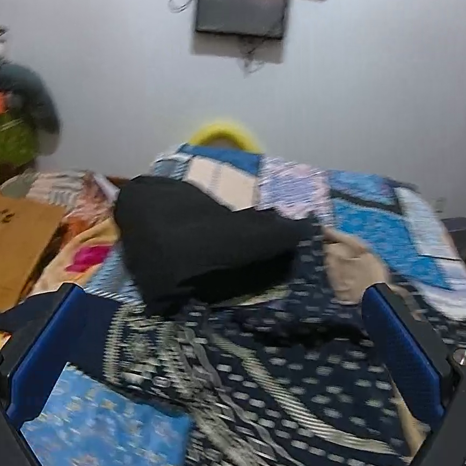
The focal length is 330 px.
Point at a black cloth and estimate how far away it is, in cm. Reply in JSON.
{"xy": [186, 245], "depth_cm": 42.4}
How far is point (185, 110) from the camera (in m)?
1.484
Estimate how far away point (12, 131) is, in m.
1.300
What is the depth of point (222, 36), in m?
1.343
